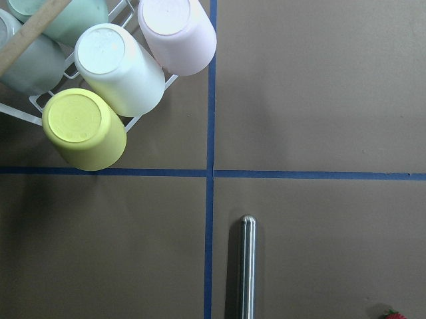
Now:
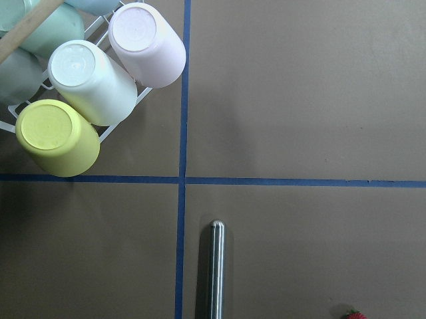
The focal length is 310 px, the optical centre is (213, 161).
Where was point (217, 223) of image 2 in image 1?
[248, 219]
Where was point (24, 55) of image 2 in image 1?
[47, 42]
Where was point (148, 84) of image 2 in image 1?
[176, 71]
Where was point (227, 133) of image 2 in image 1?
[257, 123]
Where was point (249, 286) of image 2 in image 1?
[282, 285]
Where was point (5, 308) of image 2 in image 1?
[31, 304]
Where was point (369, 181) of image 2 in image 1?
[409, 174]
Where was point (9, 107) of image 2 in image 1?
[30, 97]
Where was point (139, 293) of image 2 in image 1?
[167, 290]
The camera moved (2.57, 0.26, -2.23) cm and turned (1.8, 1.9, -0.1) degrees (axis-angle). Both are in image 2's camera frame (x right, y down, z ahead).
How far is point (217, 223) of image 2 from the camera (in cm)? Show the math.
Same point in image 1: (248, 219)
Lens distortion: small
Without the rotation = (248, 219) rotated by (-1.8, -1.9, 0.1) degrees = (238, 229)
Disparity in x = 238 - 217 = 21 px
Pixels from centre = 238 - 213 = 25 px
Depth = (focal length × move right - pixels from centre × move ahead) / disparity = (310 × 2.57 - 25 × (-2.23)) / 21 = (796.7 - (-55.75)) / 21 = 852.45 / 21 = 40.6 cm
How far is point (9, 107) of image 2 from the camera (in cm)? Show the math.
Same point in image 1: (30, 97)
Lens distortion: small
Without the rotation = (30, 97) rotated by (-1.8, -1.9, 0.1) degrees = (17, 106)
Disparity in x = 17 - 9 = 8 px, too small to triangulate
Depth by eye ≈ 44.0 cm
